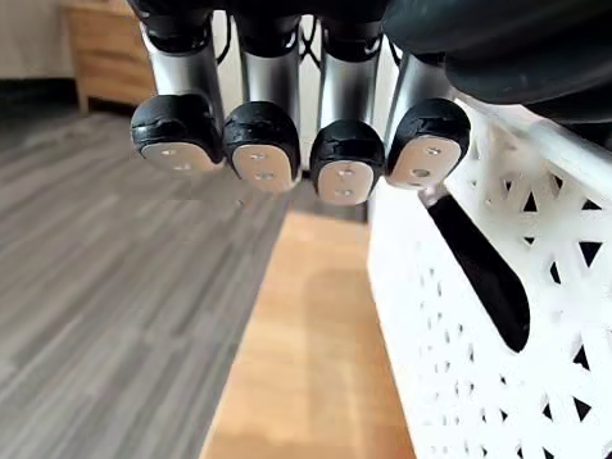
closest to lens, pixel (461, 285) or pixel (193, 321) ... Pixel (461, 285).
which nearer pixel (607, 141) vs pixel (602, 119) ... Pixel (602, 119).
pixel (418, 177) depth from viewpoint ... 10.2 cm.
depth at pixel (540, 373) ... 9.8 cm.
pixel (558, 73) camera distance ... 5.4 cm.
